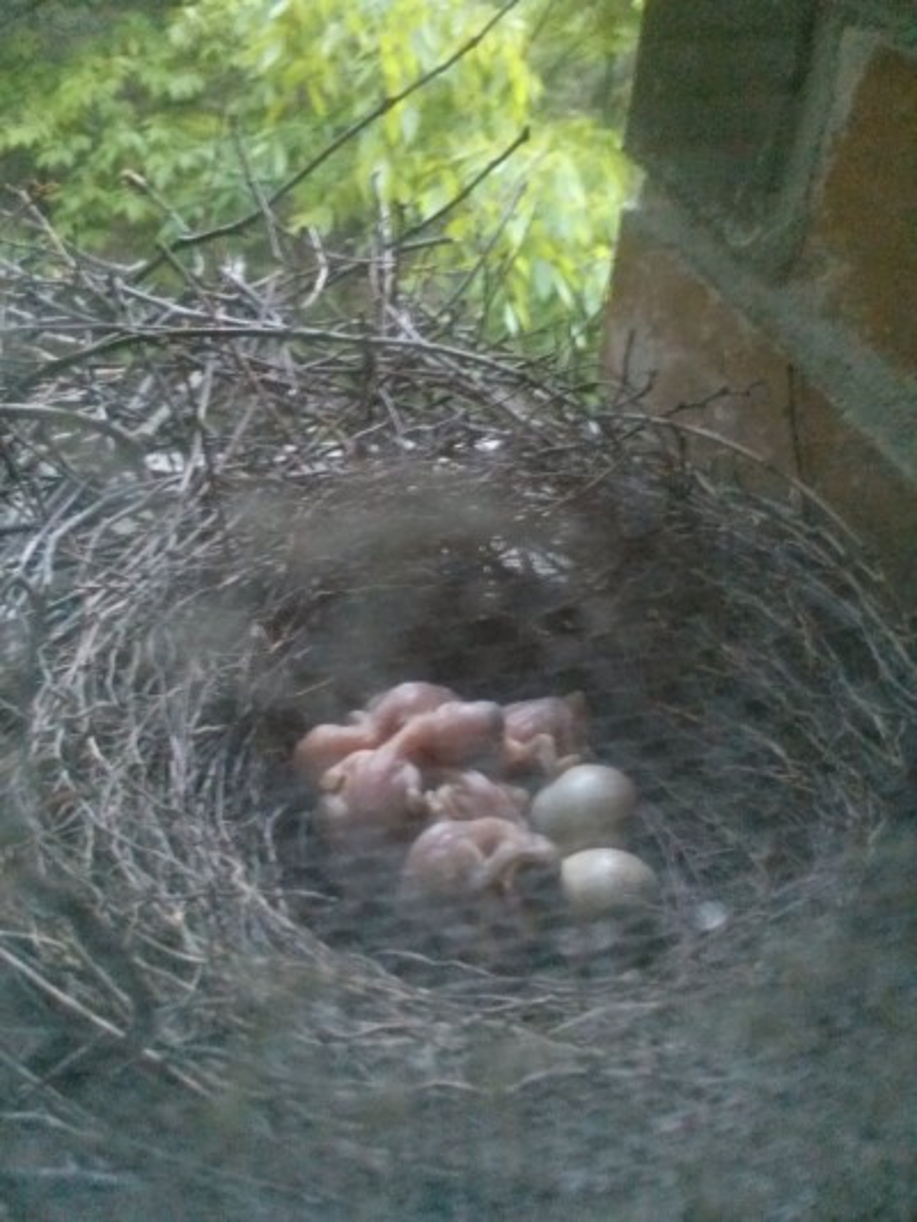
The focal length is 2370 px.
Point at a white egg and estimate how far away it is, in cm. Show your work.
Position in the image: (585, 808)
Edges: (533, 824), (636, 792)
Apparent size = √((636 - 533)² + (824 - 792)²) = 108 px
Actual size ≈ 2.4 cm
Depth = focal length × actual size / apparent size = 2370 × 2.4 / 108 = 52.7 cm
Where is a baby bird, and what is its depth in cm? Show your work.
Position in the image: (365, 727)
Edges: (294, 766), (448, 688)
Apparent size = √((448 - 294)² + (766 - 688)²) = 173 px
Actual size ≈ 4.0 cm
Depth = focal length × actual size / apparent size = 2370 × 4.0 / 173 = 54.8 cm
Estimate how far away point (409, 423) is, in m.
0.614
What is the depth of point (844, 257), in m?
0.586
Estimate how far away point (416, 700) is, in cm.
55.4
